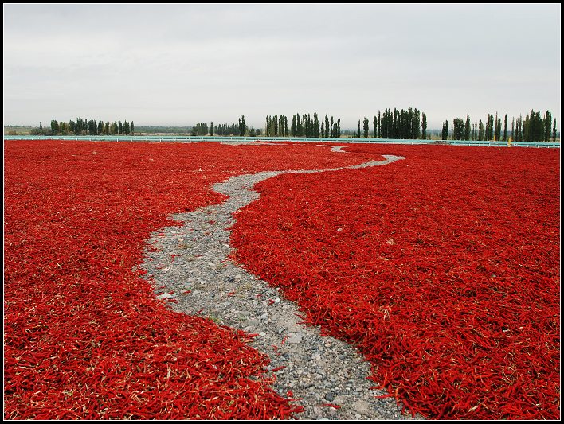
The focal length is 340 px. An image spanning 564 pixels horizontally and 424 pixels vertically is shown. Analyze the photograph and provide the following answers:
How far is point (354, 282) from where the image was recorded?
605 cm

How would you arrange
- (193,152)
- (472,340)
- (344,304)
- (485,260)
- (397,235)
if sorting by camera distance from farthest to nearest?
(193,152), (397,235), (485,260), (344,304), (472,340)

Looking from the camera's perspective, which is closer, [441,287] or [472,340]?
[472,340]

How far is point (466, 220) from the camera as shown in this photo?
9.80 meters

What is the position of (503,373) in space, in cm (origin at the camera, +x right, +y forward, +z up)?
(258, 393, -189)

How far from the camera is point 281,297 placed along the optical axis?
582 centimetres

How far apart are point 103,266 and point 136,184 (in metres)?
9.66

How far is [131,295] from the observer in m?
5.66

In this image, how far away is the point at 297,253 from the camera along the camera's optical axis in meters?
7.44

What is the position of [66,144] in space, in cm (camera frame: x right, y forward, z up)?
(-2810, 4397, 883)

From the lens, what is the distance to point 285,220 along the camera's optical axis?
9.88 m

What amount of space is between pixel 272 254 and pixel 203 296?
2.03 m

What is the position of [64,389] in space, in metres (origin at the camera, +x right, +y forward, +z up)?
(-2.36, 3.65, -1.92)

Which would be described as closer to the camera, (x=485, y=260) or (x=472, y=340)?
(x=472, y=340)

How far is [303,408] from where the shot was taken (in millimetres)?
3537

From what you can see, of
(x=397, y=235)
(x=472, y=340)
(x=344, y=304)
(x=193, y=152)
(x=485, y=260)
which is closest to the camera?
(x=472, y=340)

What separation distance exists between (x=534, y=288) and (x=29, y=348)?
7.69 m

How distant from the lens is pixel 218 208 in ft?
38.8

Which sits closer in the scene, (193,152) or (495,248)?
(495,248)

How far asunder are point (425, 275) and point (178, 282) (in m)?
4.56

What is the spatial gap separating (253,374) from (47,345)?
268cm

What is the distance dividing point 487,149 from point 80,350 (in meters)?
50.4

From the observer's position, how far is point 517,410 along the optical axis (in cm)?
344
